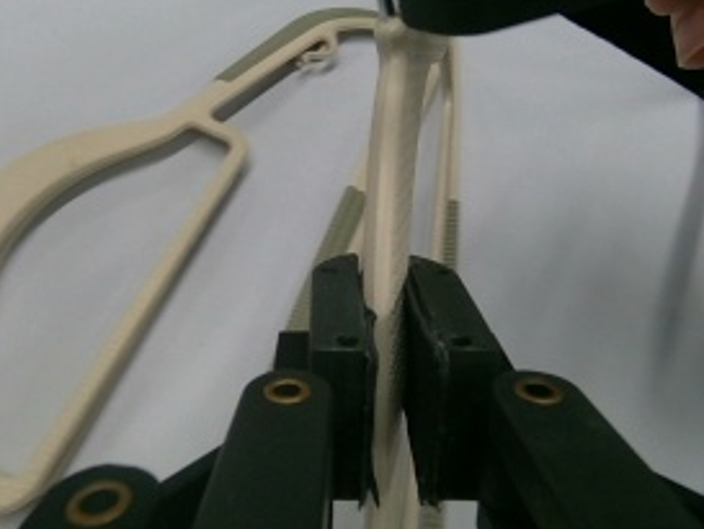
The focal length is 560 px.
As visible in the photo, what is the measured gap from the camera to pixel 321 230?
0.219m

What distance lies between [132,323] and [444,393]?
127 millimetres

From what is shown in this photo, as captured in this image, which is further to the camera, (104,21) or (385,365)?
(104,21)

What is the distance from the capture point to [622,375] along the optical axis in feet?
0.740

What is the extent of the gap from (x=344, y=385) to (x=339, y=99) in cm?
20.9

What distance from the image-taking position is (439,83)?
0.963ft

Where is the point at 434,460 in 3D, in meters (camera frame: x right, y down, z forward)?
(0.012, 0.028, 0.081)

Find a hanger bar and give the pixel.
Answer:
[398, 207]

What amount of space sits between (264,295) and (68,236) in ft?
0.229

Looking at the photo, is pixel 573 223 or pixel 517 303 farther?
pixel 573 223

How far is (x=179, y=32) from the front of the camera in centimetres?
25.7

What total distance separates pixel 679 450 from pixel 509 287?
0.281 ft

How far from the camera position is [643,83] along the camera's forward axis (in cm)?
35.6

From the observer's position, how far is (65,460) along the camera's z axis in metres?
0.149

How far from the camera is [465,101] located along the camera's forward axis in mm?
292

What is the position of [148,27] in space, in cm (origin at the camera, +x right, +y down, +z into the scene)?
(-9.4, -10.9, 25.3)

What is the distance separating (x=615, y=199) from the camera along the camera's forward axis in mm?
284

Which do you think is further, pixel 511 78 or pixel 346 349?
pixel 511 78
